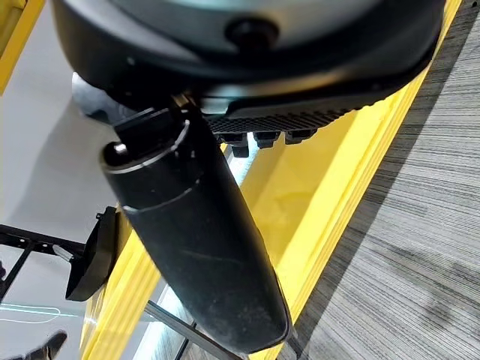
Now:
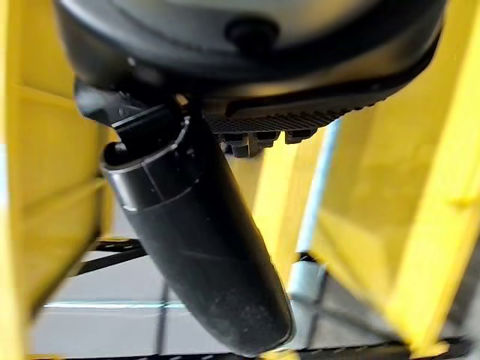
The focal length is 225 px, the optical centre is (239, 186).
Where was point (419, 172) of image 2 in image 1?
[290, 216]
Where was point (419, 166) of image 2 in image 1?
[291, 211]
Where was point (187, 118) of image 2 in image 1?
on the gripper
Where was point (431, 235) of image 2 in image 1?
[286, 270]
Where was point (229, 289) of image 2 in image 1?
on the gripper
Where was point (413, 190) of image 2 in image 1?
[283, 230]
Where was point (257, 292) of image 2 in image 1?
on the gripper
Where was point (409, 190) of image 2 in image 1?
[281, 229]
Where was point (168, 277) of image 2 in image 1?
on the gripper
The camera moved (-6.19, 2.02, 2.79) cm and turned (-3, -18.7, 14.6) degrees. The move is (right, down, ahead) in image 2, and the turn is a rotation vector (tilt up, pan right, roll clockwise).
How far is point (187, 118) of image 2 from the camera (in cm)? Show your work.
Match in image 1: it moves with the camera, so can't triangulate
Depth ≈ 5.6 cm
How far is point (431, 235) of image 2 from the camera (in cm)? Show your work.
Match in image 1: (286, 270)
Lens distortion: small
Without the rotation = (286, 270) rotated by (3, 18.7, -14.6) degrees = (391, 242)
Shift in x = 391 − 431 = -40 px
Pixels from centre = 391 − 239 = 152 px
Depth = (focal length × move right − pixels from centre × move ahead) ÷ shift = (225 × (-6.19) − 152 × 2.79) ÷ (-40) = (-1392.75 − 424.08) ÷ (-40) = -1816.83 ÷ (-40) = 45.4 cm
